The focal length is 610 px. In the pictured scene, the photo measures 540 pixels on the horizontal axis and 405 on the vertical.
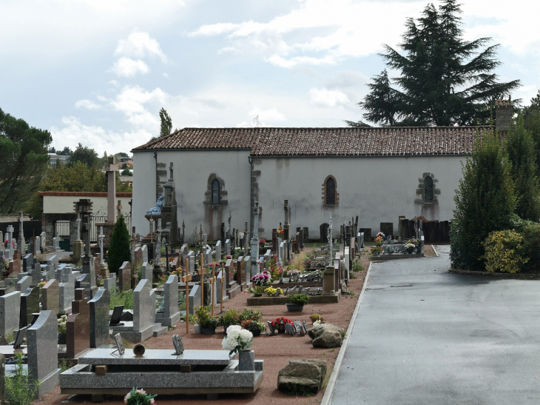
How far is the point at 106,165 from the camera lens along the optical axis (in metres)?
27.9

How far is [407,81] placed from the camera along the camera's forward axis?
150ft

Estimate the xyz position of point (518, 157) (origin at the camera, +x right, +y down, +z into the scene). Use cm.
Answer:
(925, -168, 2258)

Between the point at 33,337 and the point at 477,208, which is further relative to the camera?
the point at 477,208

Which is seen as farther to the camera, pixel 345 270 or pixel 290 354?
pixel 345 270

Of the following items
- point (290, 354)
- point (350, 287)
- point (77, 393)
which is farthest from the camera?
point (350, 287)

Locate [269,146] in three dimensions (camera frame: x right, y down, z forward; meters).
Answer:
(-0.02, -3.19, 34.47)

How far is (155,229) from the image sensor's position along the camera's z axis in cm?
3192

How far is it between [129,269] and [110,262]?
108 inches

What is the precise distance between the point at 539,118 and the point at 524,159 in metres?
16.0

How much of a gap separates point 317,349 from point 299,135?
2629cm

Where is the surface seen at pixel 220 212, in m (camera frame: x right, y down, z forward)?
(-2.81, 0.58, 34.25)

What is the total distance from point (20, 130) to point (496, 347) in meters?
43.2

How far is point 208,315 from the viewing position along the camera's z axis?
11930 millimetres

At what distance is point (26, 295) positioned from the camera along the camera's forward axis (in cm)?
1284

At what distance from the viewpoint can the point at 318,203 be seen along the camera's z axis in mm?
33344

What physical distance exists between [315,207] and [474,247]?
14.2 metres

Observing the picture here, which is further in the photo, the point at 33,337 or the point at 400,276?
the point at 400,276

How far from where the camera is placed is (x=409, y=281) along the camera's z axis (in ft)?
58.9

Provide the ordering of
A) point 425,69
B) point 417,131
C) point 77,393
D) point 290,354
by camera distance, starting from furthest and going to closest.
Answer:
point 425,69 > point 417,131 > point 290,354 > point 77,393

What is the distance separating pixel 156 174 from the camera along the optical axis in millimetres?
34625

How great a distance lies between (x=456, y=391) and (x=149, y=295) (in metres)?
6.37

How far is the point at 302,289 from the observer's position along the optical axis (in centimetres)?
1574
